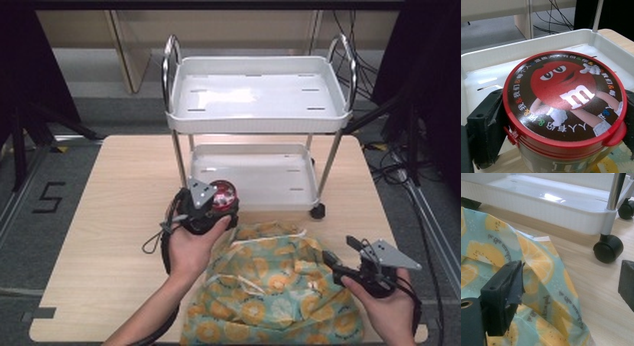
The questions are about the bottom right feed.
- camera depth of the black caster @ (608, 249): 217 millimetres
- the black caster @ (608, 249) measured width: 36 millimetres
